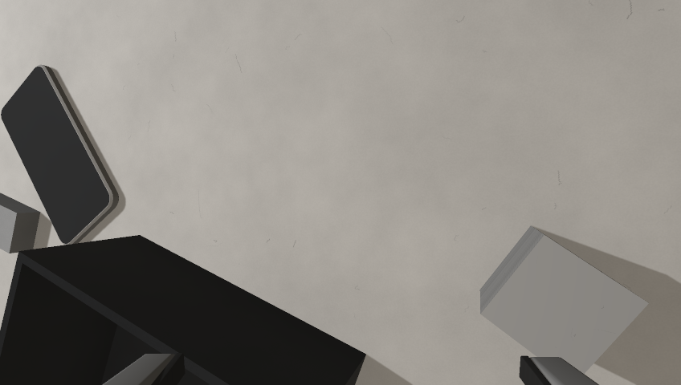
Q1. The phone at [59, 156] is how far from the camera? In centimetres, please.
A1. Approximately 32.5 cm.

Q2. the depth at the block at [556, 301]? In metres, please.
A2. It's roughly 0.164 m from the lens.

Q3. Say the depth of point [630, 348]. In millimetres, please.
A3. Somewhere near 194 mm.

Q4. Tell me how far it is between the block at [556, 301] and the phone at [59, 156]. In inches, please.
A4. About 14.9 in apart.

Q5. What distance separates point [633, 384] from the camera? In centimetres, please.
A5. Depth: 19.3 cm.

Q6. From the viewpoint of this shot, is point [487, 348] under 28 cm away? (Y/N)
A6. Y.

